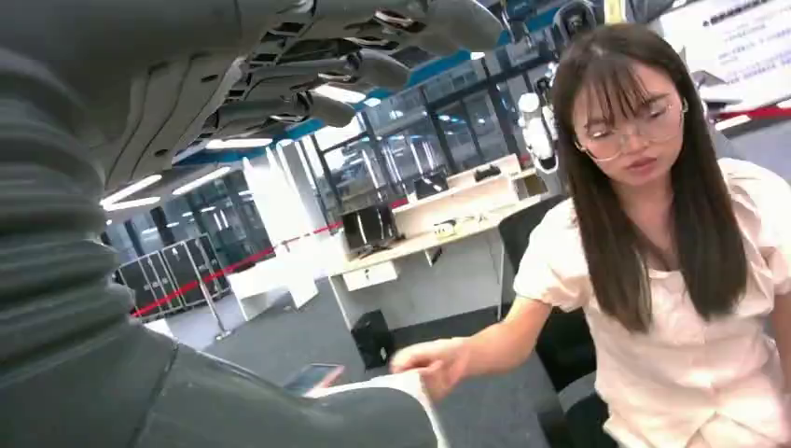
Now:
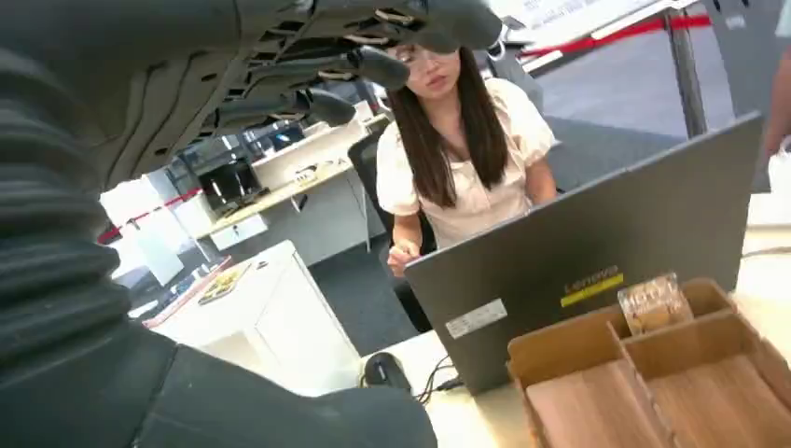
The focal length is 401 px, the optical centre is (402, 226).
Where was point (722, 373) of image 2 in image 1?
out of view
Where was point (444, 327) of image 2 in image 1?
out of view
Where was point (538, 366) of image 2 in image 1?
out of view
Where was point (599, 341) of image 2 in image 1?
out of view
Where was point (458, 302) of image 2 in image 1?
out of view
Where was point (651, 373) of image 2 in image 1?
out of view
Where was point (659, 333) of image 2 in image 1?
out of view
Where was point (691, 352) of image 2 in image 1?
out of view
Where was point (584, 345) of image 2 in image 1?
out of view
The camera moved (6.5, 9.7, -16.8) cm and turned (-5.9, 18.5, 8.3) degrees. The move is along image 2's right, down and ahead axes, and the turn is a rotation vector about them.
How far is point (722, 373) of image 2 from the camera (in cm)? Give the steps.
Match in image 1: out of view, so can't triangulate
Depth by eye ≈ 32.8 cm
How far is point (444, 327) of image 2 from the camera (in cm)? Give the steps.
Match in image 1: out of view, so can't triangulate
Depth by eye ≈ 40.7 cm
